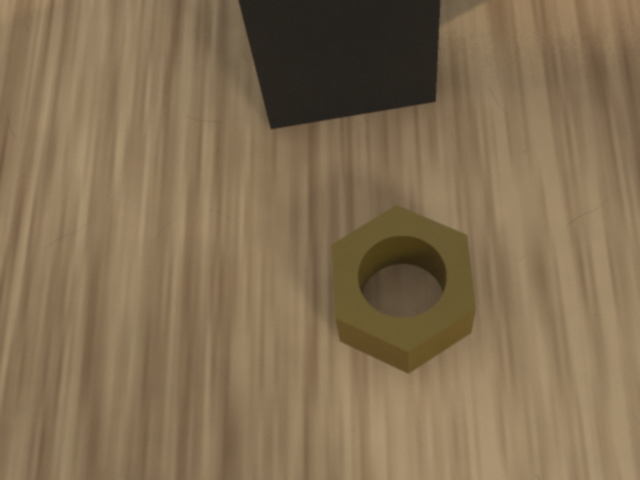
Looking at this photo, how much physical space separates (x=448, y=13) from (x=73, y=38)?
13.1 cm

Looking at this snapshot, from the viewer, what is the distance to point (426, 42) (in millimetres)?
283

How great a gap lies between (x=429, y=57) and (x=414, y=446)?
0.115m

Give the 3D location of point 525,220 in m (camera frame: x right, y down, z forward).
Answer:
(0.063, -0.006, 0.294)

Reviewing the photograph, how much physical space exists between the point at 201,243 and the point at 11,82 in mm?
94

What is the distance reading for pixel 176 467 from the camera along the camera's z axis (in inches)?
10.68

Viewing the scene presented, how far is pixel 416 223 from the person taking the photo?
0.899 feet

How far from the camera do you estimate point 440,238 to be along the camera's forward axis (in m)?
0.271

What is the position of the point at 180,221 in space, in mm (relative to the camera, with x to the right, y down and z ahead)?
(-44, -6, 304)

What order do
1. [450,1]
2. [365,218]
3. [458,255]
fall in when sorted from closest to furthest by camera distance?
[458,255] < [365,218] < [450,1]

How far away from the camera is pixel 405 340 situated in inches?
10.23

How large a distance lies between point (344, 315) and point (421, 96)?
8.4 cm

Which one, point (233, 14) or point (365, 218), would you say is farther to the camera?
point (233, 14)

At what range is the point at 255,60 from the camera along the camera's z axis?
27.9 centimetres

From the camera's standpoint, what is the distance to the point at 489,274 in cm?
28.7

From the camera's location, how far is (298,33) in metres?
0.271

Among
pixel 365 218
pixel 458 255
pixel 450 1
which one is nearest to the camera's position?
pixel 458 255

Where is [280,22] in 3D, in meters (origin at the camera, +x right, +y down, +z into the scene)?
(-0.011, -0.060, 0.265)

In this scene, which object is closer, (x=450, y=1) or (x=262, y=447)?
(x=262, y=447)

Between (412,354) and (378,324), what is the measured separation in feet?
0.041

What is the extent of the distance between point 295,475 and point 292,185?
9.1 centimetres

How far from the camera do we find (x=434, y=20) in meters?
0.274

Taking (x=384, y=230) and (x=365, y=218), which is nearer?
(x=384, y=230)
